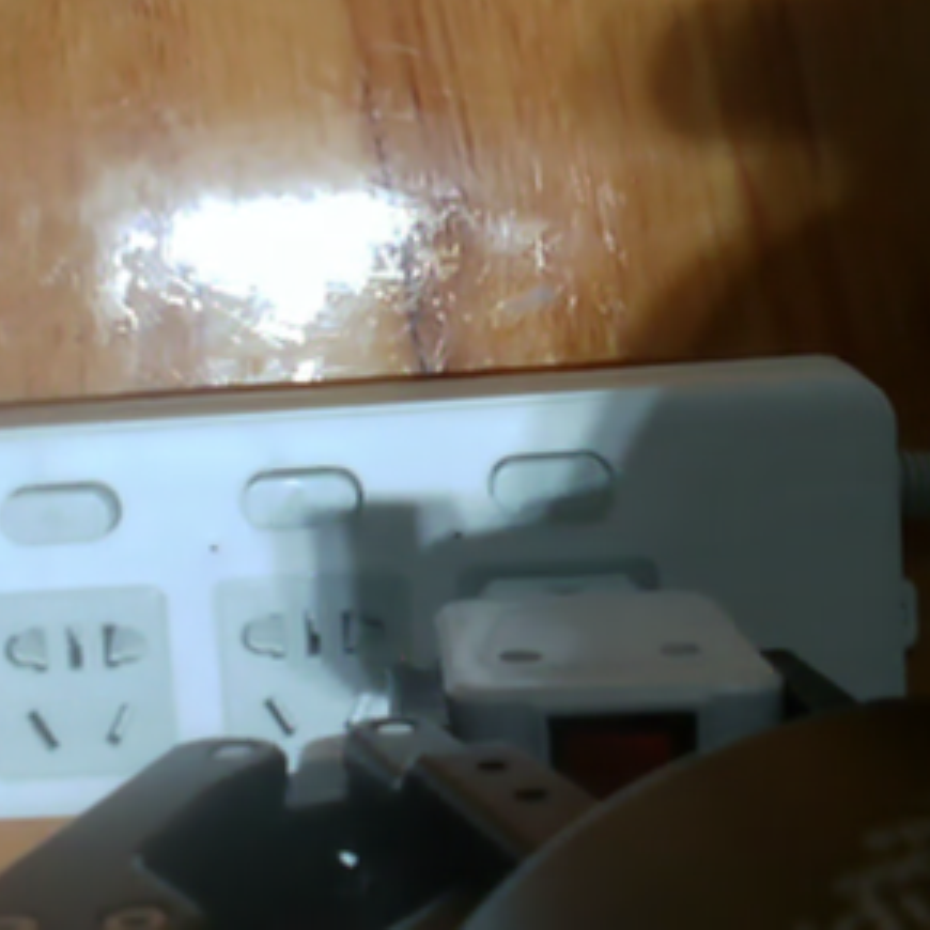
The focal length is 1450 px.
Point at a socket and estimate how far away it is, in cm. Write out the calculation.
Location: (78, 668)
Edge pixels: (71, 590), (83, 775)
Apparent size = sqrt((83 - 71)^2 + (775 - 590)^2) = 185 px
Actual size: about 3.3 cm
Distance = focal length * actual size / apparent size = 1450 * 3.3 / 185 = 25.9 cm
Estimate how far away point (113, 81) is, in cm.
27.3
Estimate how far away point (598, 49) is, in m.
0.266
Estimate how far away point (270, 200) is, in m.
0.273
